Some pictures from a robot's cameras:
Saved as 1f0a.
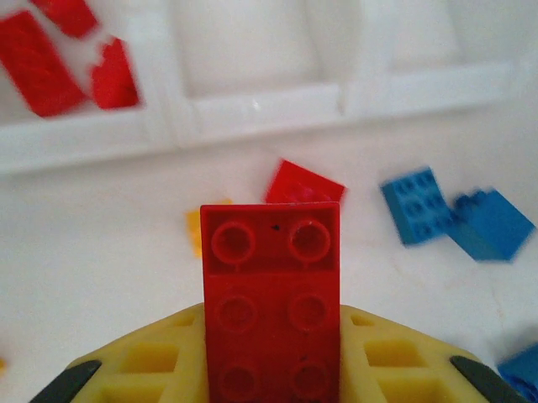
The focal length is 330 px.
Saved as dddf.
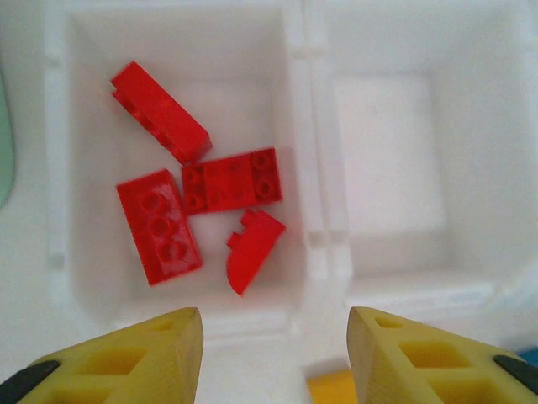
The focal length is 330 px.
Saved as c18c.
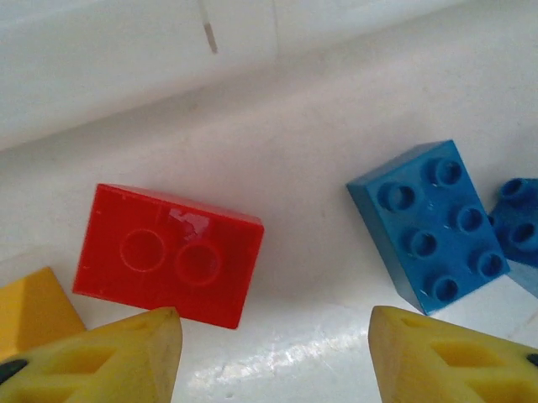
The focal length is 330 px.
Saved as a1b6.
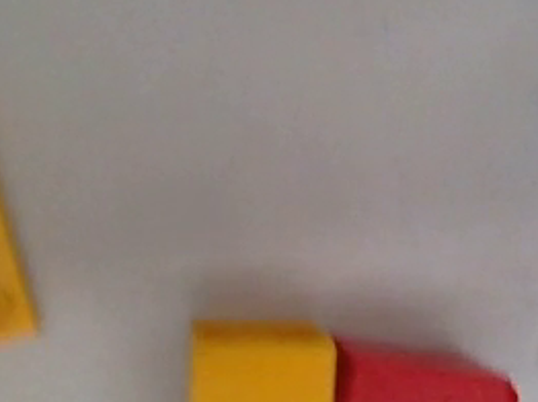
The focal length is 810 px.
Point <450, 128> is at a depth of 21 cm.
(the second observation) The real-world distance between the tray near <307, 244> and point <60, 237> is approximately 11 cm.
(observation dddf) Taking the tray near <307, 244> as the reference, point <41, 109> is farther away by 7 cm.
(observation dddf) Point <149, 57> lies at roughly 19 cm from the camera.
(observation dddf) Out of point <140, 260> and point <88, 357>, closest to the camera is point <88, 357>.
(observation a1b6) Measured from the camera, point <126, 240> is 20 cm away.
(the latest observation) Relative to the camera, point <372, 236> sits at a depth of 21 cm.
